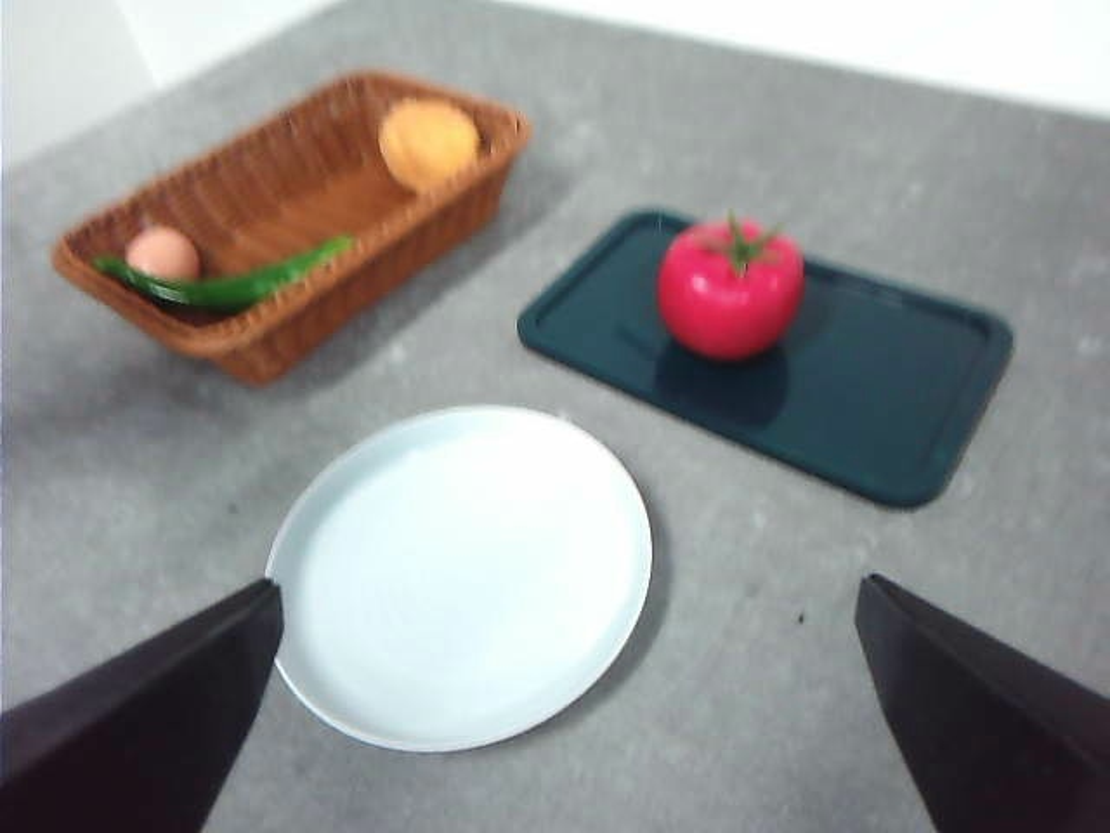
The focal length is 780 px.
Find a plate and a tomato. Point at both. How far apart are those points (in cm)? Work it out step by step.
Plate: pixel (458, 571), depth ≈ 38.4 cm
Tomato: pixel (732, 290), depth ≈ 42.0 cm
Offset in the image plane ≈ 20.2 cm
Depth offset = 42.0 − 38.4 = 3.6 cm
Total distance = √(offset in the image plane² + depth offset²) = √(20.2² + 3.6²) = 20.5 cm
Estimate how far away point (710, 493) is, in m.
0.41
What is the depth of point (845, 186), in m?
0.58
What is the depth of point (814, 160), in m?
0.61
